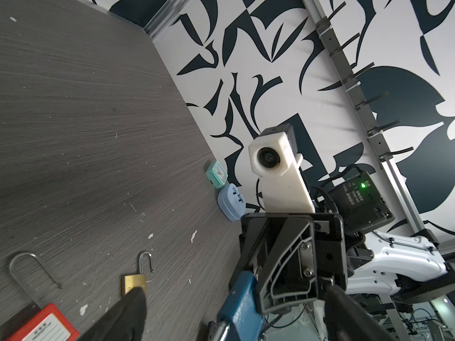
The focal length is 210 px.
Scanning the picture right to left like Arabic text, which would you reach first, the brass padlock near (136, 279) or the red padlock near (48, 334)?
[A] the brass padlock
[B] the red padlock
A
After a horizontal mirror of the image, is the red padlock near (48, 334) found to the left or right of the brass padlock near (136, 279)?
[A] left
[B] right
B
